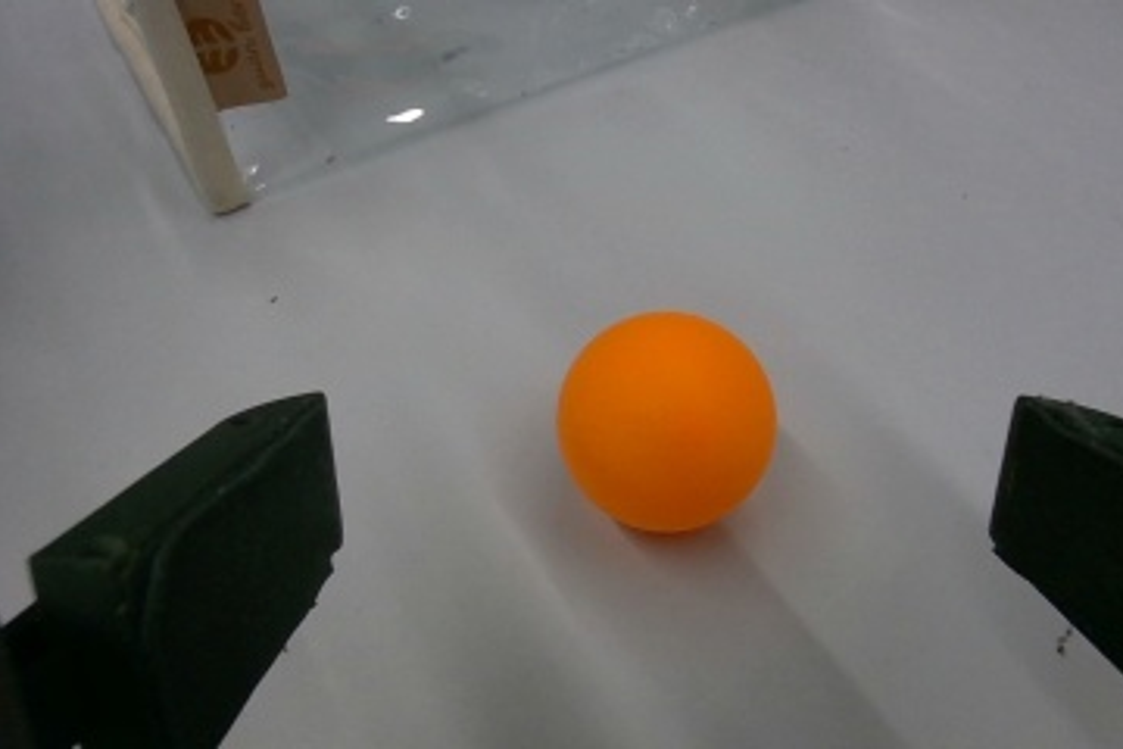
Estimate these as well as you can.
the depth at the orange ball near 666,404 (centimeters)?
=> About 11.0 centimeters.
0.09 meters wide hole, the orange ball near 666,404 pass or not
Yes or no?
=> Yes.
